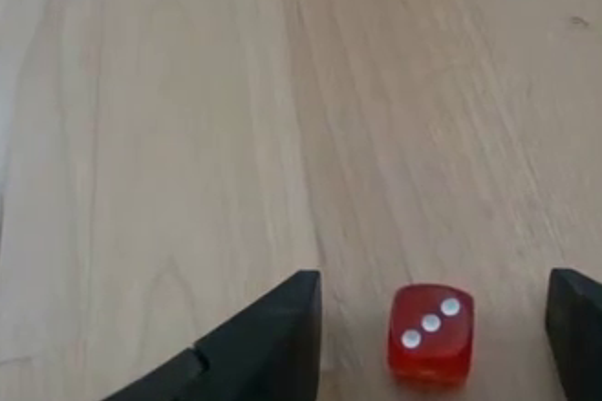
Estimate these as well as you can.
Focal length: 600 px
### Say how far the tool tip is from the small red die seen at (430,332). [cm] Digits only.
1.0

